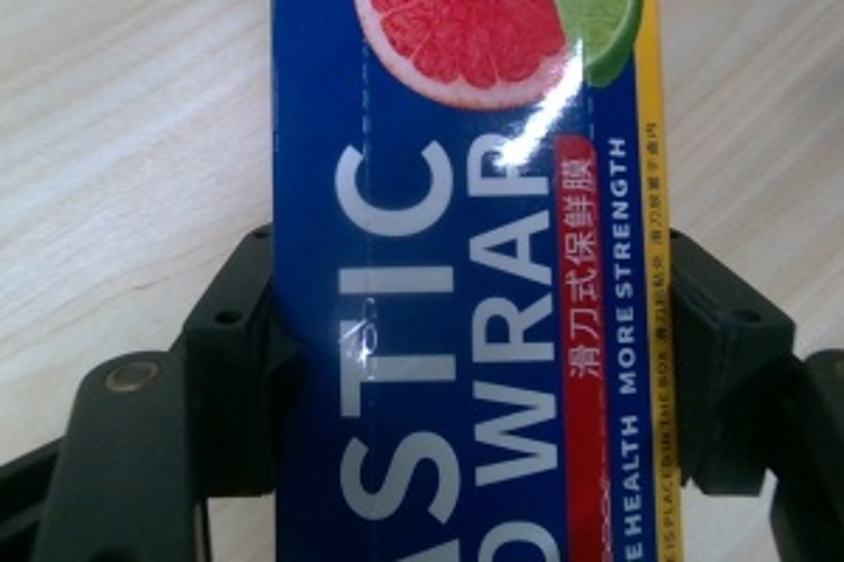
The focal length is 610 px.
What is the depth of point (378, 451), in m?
0.071
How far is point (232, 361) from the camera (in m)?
0.069
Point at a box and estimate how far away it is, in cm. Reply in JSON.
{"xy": [471, 164], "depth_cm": 7.2}
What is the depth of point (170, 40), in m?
0.143
